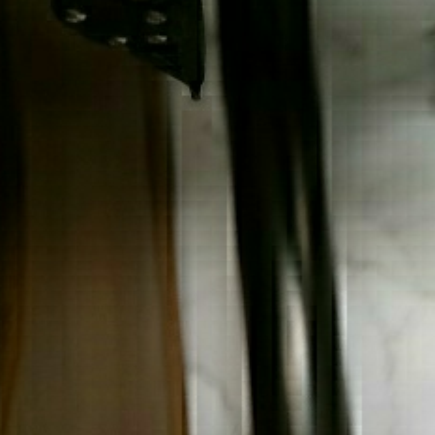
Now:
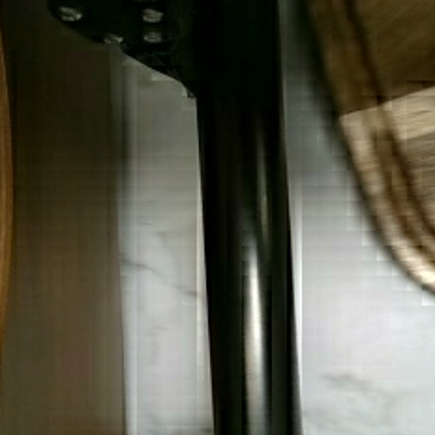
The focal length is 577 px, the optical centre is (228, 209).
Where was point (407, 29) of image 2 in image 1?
out of view
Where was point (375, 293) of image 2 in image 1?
out of view
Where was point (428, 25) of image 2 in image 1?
out of view
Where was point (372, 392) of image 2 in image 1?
out of view
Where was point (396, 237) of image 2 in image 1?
out of view
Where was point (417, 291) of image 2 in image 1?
out of view
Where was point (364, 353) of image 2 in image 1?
out of view
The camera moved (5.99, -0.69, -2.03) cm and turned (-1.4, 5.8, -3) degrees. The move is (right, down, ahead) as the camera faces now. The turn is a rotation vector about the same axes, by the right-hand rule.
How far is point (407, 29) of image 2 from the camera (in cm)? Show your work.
In image 1: out of view, so can't triangulate
Depth by eye ~ 20.1 cm
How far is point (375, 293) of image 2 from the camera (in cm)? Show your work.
In image 1: out of view, so can't triangulate
Depth by eye ~ 21.2 cm
